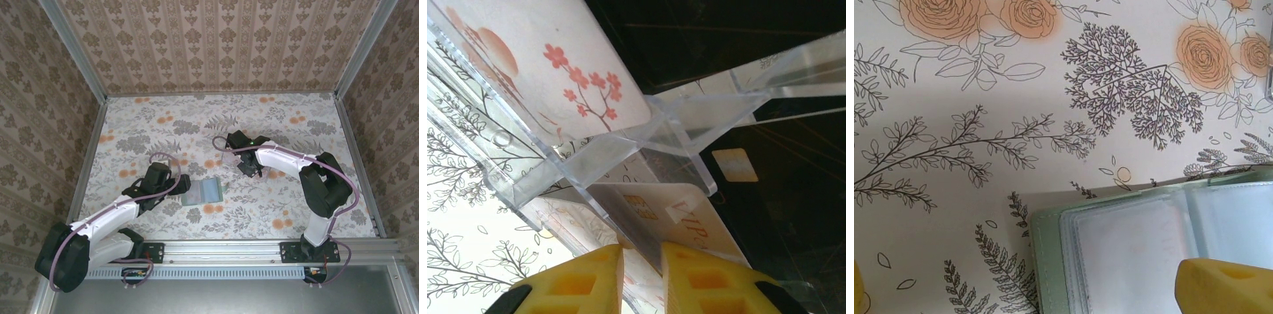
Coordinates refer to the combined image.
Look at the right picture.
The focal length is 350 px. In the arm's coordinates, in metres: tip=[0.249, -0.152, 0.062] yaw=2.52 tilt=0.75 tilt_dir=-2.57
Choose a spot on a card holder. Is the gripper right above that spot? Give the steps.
Card holder: pixel (1156, 270)
Where the gripper would land: (991, 258)
Error right in the picture ≈ 0.073 m
Error up in the picture ≈ -0.007 m
Picture right, in the arm's axes = (cos(yaw), sin(yaw)) = (cos(2.52), sin(2.52)) = (-0.813, 0.582)
Picture up, in the arm's axes = (-sin(yaw), cos(yaw)) = (-0.582, -0.813)
Move = error right × picture right + error up × picture up = 0.073 × (-0.813, 0.582) + (-0.007) × (-0.582, -0.813) = (-0.055, 0.048) m
New position = tip + move = (0.249, -0.152) + (-0.055, 0.048) = (0.194, -0.104) m
Length of the move = √((-0.055)² + 0.048²) = 0.073 m
Lined up (within 0.02 m)? 0.073 ≥ 0.02, so no
